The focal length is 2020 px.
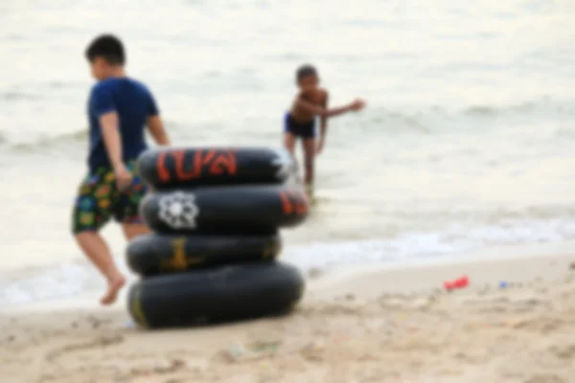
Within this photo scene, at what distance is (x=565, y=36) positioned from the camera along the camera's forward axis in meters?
63.8

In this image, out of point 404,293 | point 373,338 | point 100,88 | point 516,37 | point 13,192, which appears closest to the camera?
point 373,338

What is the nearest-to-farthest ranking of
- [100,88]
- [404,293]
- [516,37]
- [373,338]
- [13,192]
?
[373,338] → [100,88] → [404,293] → [13,192] → [516,37]

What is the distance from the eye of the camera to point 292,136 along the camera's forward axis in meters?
23.8

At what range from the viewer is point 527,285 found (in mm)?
13016

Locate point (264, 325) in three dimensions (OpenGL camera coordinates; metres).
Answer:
(-0.12, -0.70, -10.59)

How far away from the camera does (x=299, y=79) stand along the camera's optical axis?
23047 millimetres

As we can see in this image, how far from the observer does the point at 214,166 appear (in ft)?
35.6

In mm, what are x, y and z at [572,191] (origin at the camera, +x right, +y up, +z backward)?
(3278, -6, -23187)

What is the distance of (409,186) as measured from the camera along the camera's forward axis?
2483 centimetres

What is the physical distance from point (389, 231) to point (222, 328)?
896 cm

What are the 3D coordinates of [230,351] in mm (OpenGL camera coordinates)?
(-264, -743, -9328)

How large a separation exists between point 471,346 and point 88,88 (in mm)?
34470

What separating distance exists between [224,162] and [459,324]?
1.66 m

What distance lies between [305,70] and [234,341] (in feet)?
43.1

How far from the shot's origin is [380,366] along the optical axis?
848 cm

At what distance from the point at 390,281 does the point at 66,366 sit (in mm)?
5850

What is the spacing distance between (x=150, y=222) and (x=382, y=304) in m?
1.65

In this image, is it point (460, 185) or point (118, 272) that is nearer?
point (118, 272)

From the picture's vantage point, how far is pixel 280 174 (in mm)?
11211

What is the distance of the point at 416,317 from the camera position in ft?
35.0

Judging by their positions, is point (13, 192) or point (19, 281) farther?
point (13, 192)

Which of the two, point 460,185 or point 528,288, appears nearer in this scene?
point 528,288
